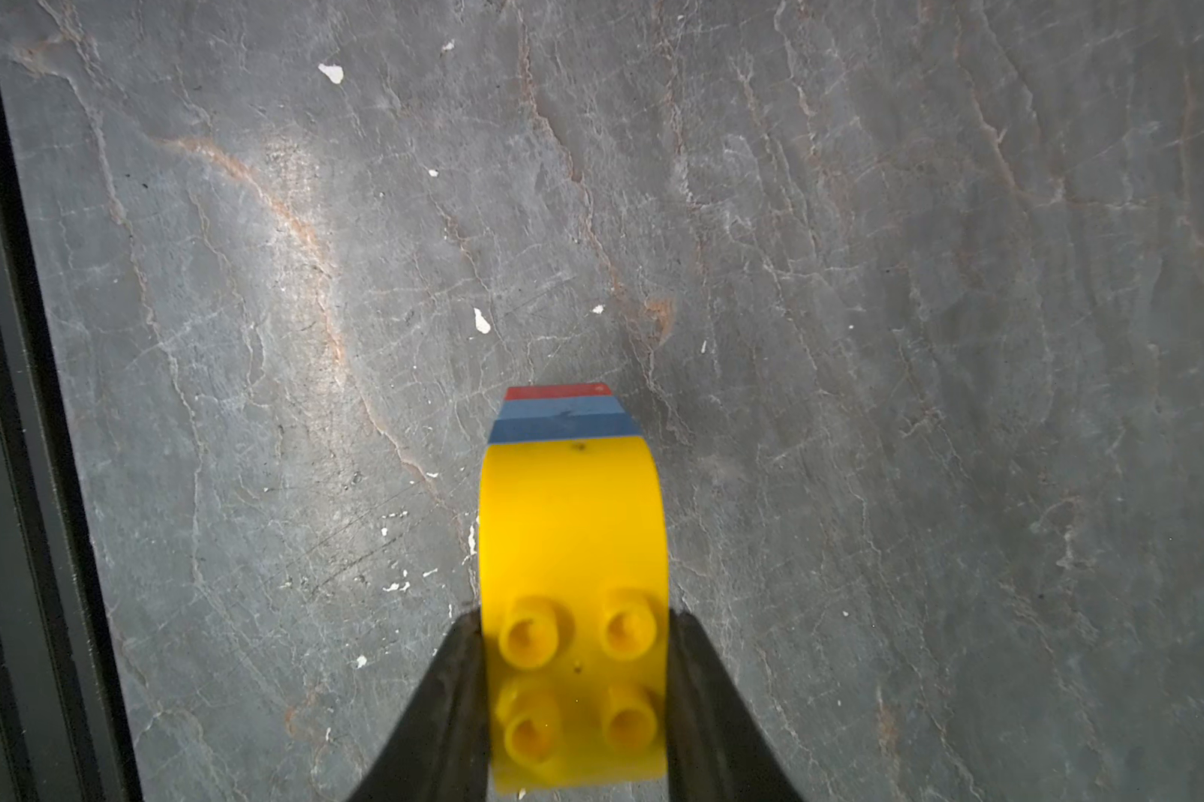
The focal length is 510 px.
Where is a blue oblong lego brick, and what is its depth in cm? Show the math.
Position in the image: (592, 425)
Opposite edges: (491, 432), (635, 423)
Size in the image = √((635 − 491)² + (432 − 423)²) = 144 px
Real size ≈ 3.1 cm
Depth = focal length × real size / size in the image = 510 × 3.1 / 144 = 11.0 cm
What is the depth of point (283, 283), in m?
0.224
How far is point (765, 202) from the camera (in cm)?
23.2
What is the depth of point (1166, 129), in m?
0.239
